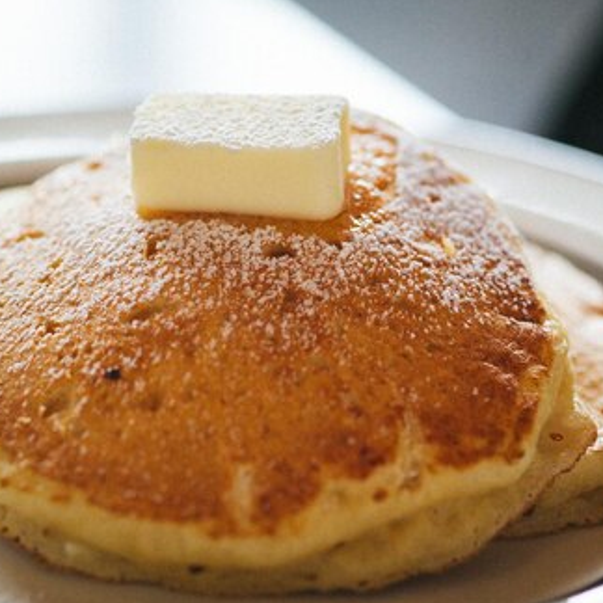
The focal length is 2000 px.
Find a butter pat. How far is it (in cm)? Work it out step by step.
Pixel: (242, 155)
Endpoints: (133, 153), (348, 157)
Span in pixels = sqrt((348 - 133)^2 + (157 - 153)^2) = 215 px
True span ≈ 3.9 cm
Distance = focal length * true span / span in pixels = 2000 * 3.9 / 215 = 36.3 cm
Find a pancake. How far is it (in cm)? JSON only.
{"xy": [252, 378], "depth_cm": 33.6}
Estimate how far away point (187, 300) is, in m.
0.347
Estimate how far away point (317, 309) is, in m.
0.345
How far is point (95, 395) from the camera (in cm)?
33.7
